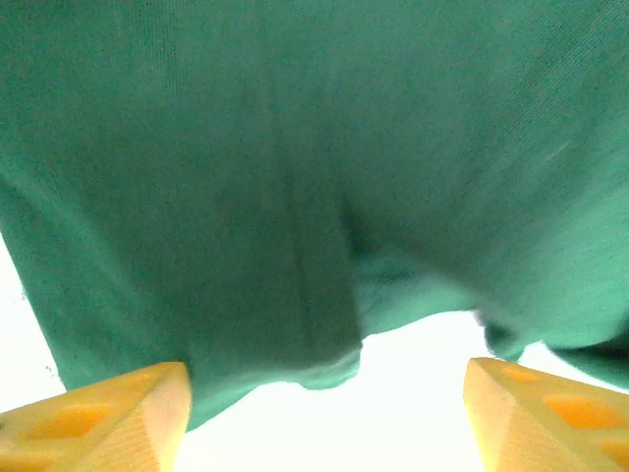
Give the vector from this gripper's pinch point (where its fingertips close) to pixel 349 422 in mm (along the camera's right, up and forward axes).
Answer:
(11, -39, 56)

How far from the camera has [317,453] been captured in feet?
0.500

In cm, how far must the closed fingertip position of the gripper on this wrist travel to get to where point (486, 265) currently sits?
5.2

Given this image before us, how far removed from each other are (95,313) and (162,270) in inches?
1.21

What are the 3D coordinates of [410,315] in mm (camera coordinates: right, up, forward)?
(30, -26, 126)

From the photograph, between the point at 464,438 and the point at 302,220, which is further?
the point at 464,438

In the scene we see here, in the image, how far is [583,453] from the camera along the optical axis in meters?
0.054

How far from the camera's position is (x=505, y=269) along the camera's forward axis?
0.105 meters

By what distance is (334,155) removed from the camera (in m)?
0.094

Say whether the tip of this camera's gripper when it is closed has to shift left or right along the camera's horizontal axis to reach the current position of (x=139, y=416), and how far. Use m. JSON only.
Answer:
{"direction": "left", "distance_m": 0.035}

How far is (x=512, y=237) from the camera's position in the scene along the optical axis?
100mm

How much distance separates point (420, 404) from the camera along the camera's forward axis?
0.490 feet

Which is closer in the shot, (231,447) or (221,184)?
(221,184)

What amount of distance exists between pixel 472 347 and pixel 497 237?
2.43 inches

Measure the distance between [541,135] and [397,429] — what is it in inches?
4.71

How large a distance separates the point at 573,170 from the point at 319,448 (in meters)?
0.132

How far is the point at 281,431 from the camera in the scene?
149 mm

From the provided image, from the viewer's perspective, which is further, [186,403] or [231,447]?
[231,447]

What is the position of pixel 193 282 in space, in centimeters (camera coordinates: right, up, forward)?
(-3.4, -1.2, 10.3)

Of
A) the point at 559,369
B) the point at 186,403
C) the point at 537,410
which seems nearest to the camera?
the point at 537,410

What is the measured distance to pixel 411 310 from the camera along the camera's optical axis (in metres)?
0.124

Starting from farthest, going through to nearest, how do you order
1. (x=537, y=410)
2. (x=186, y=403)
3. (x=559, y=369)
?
(x=559, y=369)
(x=186, y=403)
(x=537, y=410)

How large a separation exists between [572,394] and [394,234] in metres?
0.052

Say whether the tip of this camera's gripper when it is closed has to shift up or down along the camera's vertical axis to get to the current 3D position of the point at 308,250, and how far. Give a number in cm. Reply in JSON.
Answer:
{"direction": "up", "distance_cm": 3.1}

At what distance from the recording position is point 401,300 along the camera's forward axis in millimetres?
120

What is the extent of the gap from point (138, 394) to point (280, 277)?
43 millimetres

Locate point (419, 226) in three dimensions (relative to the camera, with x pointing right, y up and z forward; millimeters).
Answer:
(27, 3, 101)
